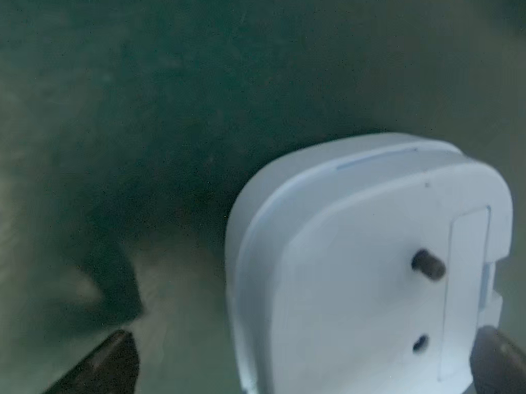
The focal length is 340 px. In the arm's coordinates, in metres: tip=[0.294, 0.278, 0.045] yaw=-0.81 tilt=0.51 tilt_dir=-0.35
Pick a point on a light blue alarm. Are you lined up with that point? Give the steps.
Light blue alarm: at (355, 281)
Where the gripper would land: (298, 352)
Offset right in the image ≈ 0.014 m
Offset up in the image ≈ 0.020 m
Image right, in the arm's axes = (cos(yaw), sin(yaw)) = (cos(-0.81), sin(-0.81)) = (0.689, -0.724)
Image up, in the arm's axes = (-sin(yaw), cos(yaw)) = (0.724, 0.689)
Move = offset right × image right + offset up × image up = 0.014 × (0.689, -0.724) + 0.020 × (0.724, 0.689) = (0.024, 0.004) m
Target = tip + move = (0.294, 0.278) + (0.024, 0.004) = (0.318, 0.282) m
Length of the move = √(0.024² + 0.004²) = 0.024 m
Lined up (within 0.02 m)? 0.024 ≥ 0.02, so no
